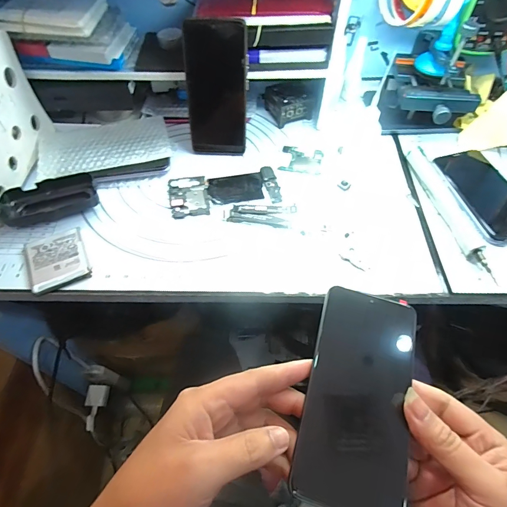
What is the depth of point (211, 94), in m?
0.440
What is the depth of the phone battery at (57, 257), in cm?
39.2
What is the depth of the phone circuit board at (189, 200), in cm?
45.1
